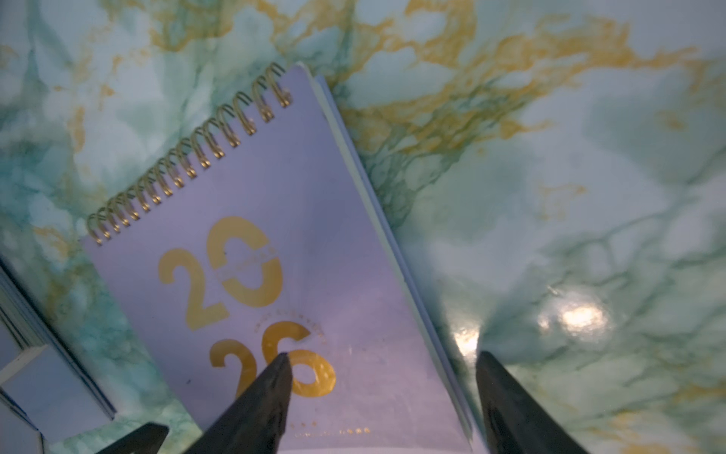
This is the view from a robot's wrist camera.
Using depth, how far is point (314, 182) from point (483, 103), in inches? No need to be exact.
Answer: 2 in
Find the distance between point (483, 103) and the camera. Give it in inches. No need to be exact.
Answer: 3 in
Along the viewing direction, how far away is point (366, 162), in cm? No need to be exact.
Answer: 9 cm
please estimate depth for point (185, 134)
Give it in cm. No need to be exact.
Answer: 11 cm
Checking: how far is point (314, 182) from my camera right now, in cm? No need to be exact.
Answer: 9 cm
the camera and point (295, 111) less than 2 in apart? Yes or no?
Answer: no
